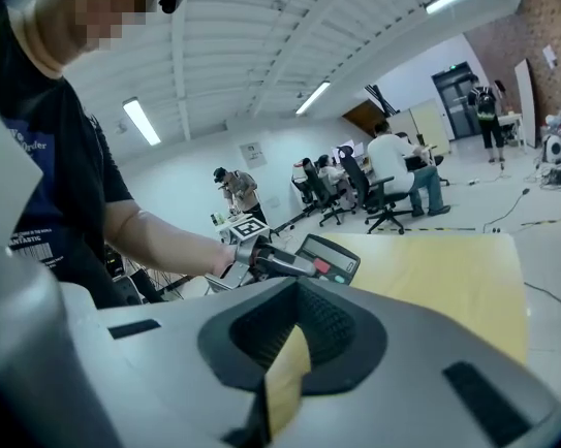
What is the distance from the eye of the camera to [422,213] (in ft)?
4.889

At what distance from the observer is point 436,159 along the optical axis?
5.399ft

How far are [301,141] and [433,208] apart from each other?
3.700 metres

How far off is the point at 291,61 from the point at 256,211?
2.827m

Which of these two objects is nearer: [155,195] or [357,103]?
[155,195]

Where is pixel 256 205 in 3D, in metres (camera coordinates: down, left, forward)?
(-0.327, 0.438, 2.841)

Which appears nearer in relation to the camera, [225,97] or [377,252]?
[377,252]

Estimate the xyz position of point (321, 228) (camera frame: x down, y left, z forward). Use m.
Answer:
(0.092, -0.744, 2.763)

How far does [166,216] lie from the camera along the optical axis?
9.583 ft

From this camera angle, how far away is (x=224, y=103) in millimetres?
2568

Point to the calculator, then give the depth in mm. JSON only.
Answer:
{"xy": [328, 257], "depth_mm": 273}

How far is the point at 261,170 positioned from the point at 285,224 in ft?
4.721

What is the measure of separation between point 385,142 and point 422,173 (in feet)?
1.747

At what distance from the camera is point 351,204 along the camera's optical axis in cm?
296.7

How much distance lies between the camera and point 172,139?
9.302 feet

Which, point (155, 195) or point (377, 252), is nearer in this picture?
point (377, 252)

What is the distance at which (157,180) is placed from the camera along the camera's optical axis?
2.803 metres

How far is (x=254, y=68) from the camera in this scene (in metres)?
1.840

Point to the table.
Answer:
(449,263)
